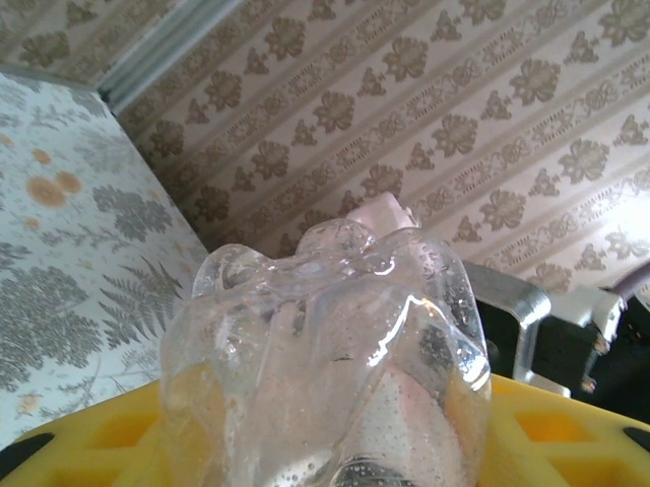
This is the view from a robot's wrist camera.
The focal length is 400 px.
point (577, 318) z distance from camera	144 millimetres
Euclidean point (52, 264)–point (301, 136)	407 millimetres
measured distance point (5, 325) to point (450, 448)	390 millimetres
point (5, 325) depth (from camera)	325 millimetres
